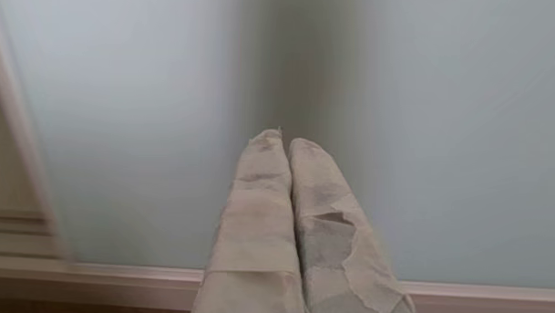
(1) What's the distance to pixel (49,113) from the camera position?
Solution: About 24.5 inches.
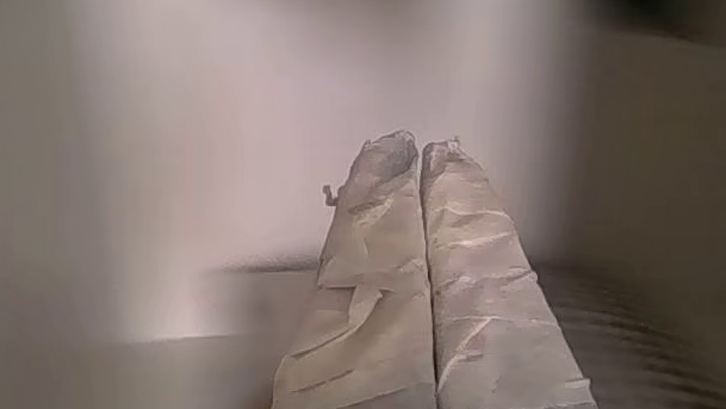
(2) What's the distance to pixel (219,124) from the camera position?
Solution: About 28.3 inches.
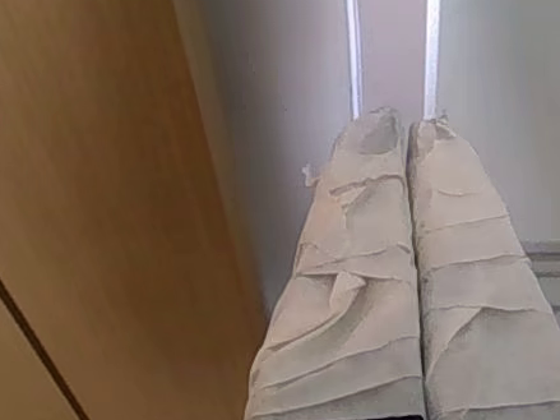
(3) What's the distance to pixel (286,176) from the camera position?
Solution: About 24.1 inches.
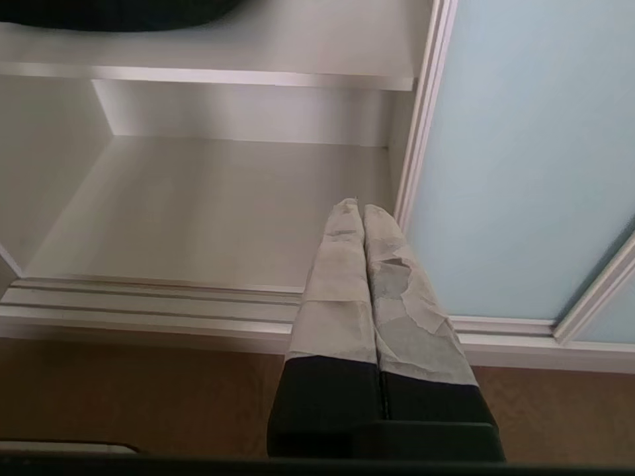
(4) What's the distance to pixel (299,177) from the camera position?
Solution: About 41.4 inches.
